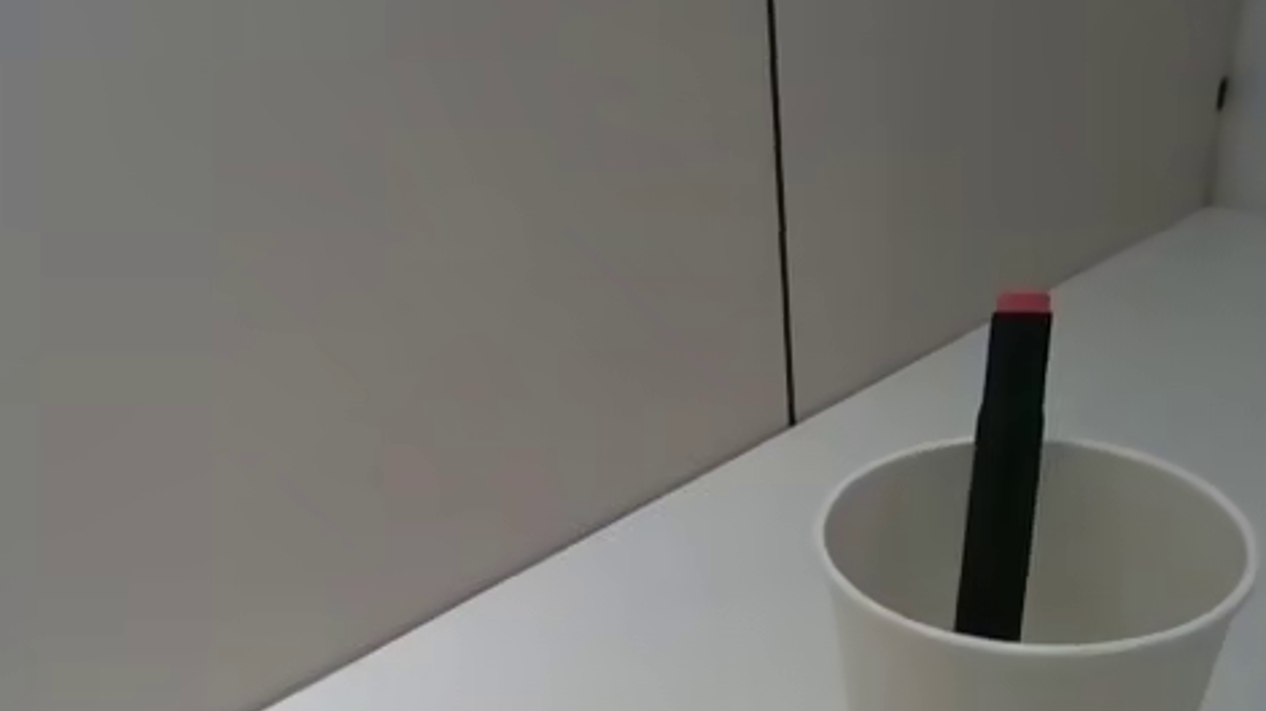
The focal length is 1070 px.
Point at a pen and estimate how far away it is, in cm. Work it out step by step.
Location: (1008, 418)
Endpoints: (972, 460), (1039, 467)
Apparent span = √((1039 - 972)² + (467 - 460)²) = 67 px
True span ≈ 1.5 cm
Distance from the camera = focal length × true span / apparent span = 1070 × 1.5 / 67 = 24.0 cm
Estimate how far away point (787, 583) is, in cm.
42.6
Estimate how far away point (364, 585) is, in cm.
42.0
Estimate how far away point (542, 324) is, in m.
0.431
